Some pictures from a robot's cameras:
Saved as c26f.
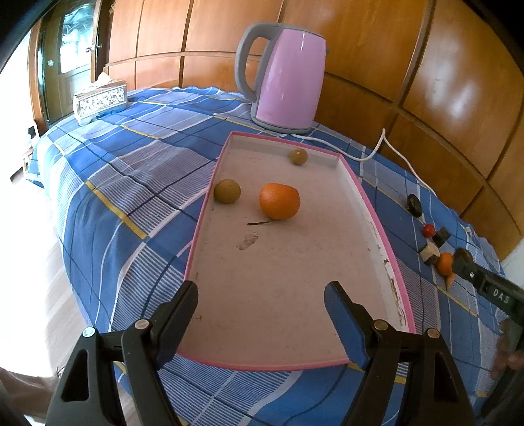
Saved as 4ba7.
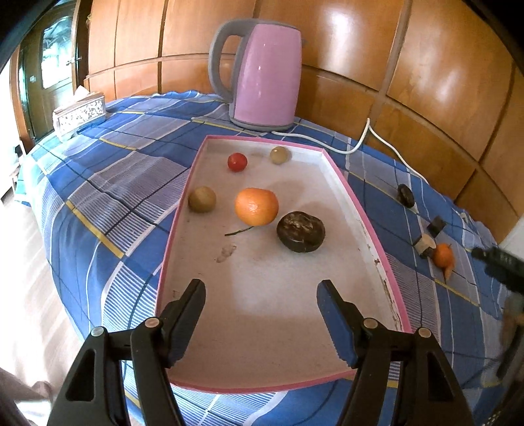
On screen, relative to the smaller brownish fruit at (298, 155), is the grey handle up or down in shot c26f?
up
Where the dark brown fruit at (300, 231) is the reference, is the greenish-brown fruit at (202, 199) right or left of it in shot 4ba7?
left
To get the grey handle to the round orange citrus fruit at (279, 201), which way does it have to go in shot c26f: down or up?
down
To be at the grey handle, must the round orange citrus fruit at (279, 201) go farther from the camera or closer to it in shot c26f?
farther
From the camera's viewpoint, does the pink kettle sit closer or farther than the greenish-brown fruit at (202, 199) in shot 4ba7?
farther
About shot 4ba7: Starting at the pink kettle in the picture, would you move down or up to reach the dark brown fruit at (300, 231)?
down
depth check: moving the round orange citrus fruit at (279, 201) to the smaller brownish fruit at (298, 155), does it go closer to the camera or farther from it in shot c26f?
farther
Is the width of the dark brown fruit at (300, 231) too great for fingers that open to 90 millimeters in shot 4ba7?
nope
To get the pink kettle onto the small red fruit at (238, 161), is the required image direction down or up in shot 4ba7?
down
